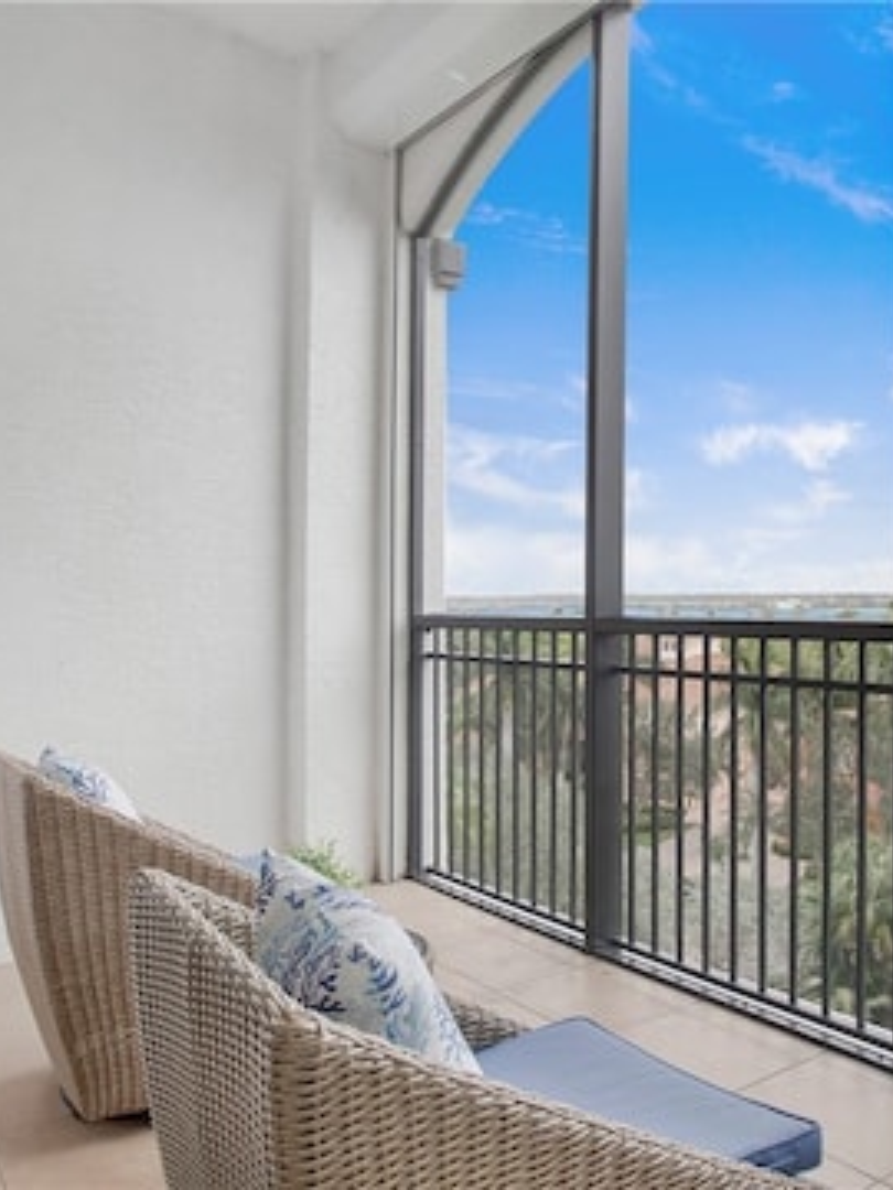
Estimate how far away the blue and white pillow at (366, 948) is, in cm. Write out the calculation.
Opposite edges: (252, 943), (479, 1065)
True span ≈ 24.5 cm
Span in the image = √((479 - 252)² + (1065 - 943)²) = 258 px
Focal length ≈ 1100 px
Depth = focal length × true span / span in the image = 1100 × 24.5 / 258 = 104.5 cm
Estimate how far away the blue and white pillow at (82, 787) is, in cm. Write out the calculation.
Opposite edges: (35, 763), (139, 811)
True span ≈ 23.1 cm
Span in the image = √((139 - 35)² + (811 - 763)²) = 115 px
Depth = focal length × true span / span in the image = 1100 × 23.1 / 115 = 221.0 cm
